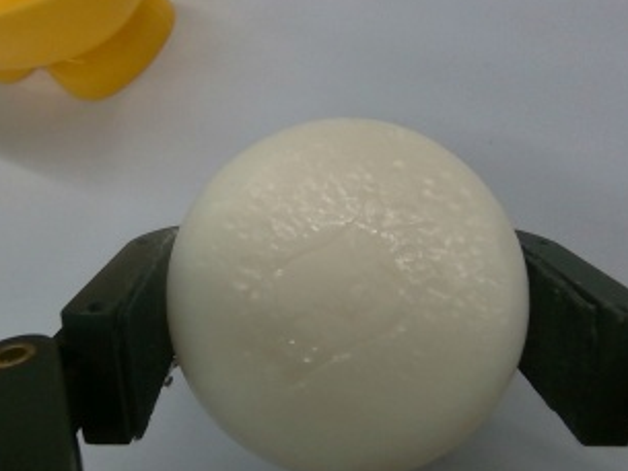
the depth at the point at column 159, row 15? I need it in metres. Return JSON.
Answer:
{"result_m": 0.15}
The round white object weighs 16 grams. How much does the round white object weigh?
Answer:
The round white object weighs 16 grams.
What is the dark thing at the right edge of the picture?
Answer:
One of your gripper's fingers
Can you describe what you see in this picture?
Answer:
A round white object with a partly bumpy, shiny surface is between two black gripper fingers above a pale surface, with part of a yellow object in the top left corner.
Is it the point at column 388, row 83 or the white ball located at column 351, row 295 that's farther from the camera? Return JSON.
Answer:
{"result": "point at column 388, row 83"}
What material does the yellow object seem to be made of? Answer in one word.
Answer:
Plastic
